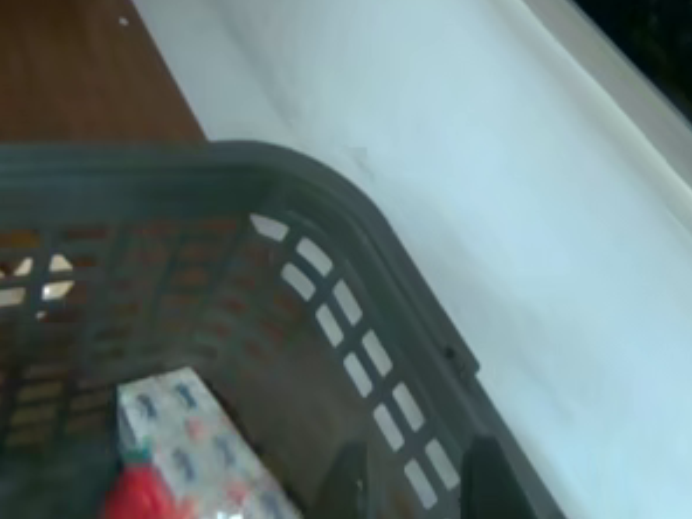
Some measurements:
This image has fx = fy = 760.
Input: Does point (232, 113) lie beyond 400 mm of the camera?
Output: Yes
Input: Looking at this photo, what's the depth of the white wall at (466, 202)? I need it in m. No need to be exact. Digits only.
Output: 0.58
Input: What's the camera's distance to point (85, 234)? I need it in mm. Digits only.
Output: 425
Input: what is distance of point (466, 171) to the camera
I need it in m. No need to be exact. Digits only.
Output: 0.58
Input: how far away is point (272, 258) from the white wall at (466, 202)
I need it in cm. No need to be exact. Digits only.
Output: 17
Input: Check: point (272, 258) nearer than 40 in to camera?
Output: Yes
